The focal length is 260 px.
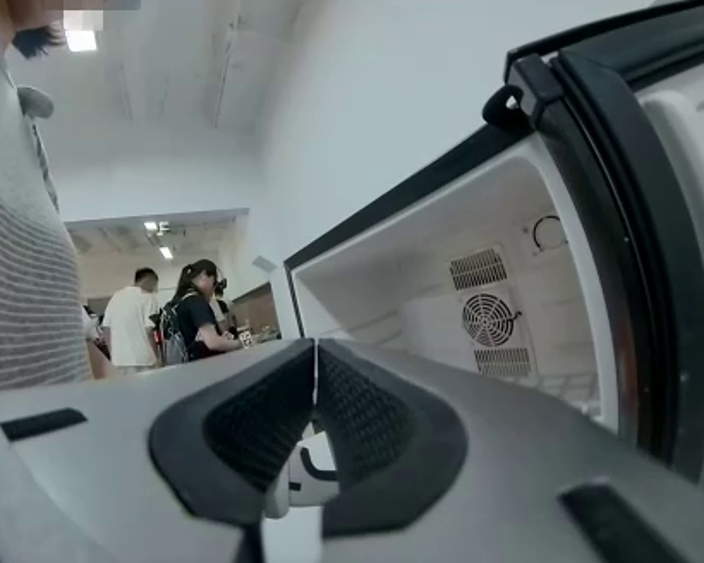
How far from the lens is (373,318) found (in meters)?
0.50

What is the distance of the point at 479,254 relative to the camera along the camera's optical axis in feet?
1.15

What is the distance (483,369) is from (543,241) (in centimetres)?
19.9

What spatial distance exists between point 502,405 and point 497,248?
311 millimetres

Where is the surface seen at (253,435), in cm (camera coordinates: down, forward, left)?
(5.1, 7.8, 2.9)

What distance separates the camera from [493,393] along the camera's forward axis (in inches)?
2.79

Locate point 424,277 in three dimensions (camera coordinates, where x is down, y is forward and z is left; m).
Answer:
(-0.005, 0.432, -0.120)

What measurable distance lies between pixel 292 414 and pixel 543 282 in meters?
0.32

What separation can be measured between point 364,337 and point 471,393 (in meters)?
0.42

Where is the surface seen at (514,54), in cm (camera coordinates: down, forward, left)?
(-8.6, 7.2, -7.1)

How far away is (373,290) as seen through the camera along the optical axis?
0.50 meters

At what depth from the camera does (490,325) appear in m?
0.36

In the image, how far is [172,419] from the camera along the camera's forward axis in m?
0.05

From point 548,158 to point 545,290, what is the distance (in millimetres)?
231

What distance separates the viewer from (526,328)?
0.32 m

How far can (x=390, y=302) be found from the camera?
1.700 feet

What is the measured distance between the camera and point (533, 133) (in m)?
0.11
